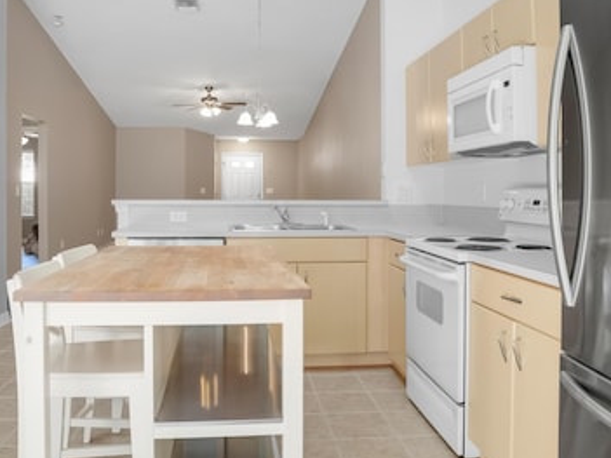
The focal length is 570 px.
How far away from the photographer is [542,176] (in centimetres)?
285

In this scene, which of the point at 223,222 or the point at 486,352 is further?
the point at 223,222

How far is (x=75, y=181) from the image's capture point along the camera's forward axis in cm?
774

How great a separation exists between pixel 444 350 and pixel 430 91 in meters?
1.65

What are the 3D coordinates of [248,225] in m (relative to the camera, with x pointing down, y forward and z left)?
(-0.03, 3.92, 0.40)

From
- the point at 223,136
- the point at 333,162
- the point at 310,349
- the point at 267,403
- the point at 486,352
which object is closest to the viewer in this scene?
the point at 267,403

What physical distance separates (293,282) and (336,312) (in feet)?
6.65

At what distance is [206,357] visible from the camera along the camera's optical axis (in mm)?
2095

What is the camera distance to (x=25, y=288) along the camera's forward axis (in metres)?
1.41

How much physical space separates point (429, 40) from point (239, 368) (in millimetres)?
2911

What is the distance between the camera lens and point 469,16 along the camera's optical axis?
11.9 ft

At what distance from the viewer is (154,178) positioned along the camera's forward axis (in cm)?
1079

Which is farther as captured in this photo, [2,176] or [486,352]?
[2,176]

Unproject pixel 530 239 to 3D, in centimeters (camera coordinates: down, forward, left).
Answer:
(5, 284, -109)

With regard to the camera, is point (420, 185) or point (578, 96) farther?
point (420, 185)

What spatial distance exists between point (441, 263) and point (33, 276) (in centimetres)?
162

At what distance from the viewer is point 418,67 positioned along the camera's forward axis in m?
3.64

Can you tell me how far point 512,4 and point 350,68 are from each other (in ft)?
14.6

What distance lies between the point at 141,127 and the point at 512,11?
9251 mm

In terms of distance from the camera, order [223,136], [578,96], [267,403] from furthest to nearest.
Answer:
1. [223,136]
2. [267,403]
3. [578,96]

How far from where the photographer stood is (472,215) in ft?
11.5

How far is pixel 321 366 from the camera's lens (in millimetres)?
3581

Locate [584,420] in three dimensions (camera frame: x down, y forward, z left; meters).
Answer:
(0.43, 1.33, -0.62)
